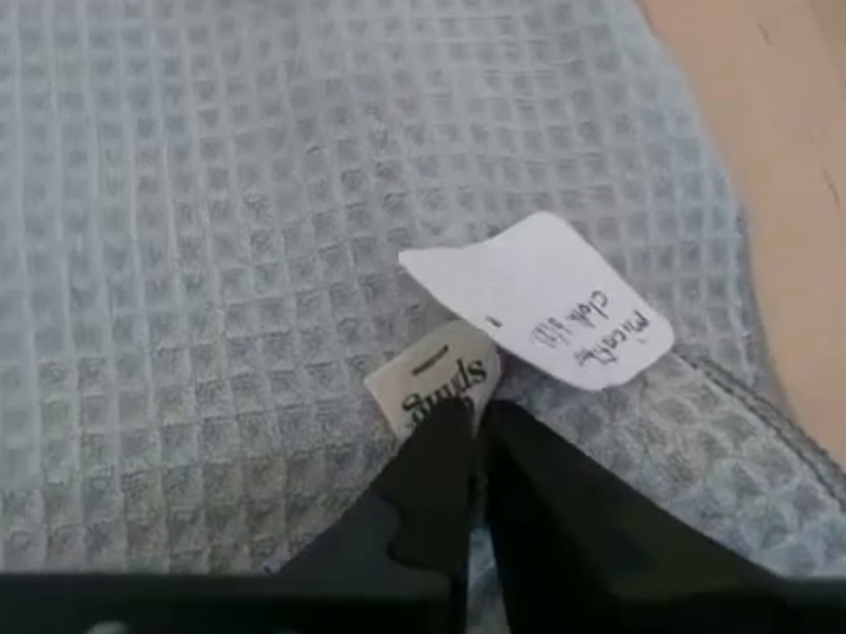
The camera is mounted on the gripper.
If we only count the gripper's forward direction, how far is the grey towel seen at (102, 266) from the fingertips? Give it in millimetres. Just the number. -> 23
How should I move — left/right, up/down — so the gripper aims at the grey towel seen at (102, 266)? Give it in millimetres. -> left: 64 and up: 22
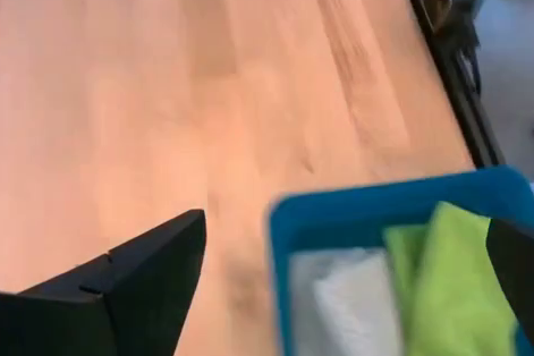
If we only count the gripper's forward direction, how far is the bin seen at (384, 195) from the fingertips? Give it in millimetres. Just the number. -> 174
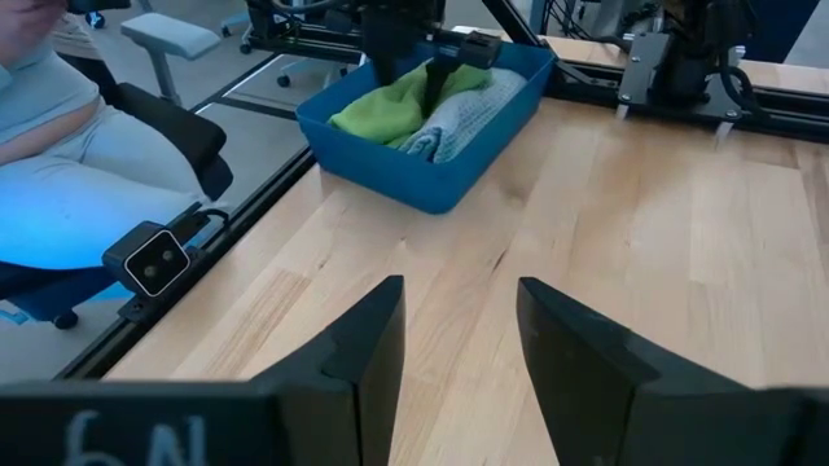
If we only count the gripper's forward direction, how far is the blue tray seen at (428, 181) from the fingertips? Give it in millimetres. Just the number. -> 268
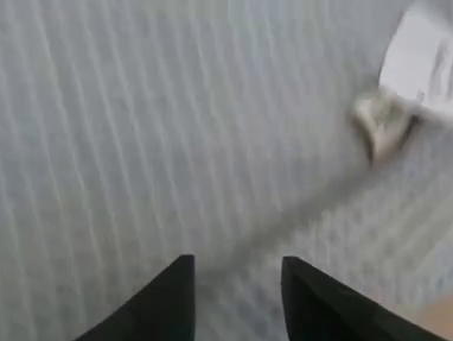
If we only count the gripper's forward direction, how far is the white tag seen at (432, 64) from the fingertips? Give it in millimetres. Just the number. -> 73
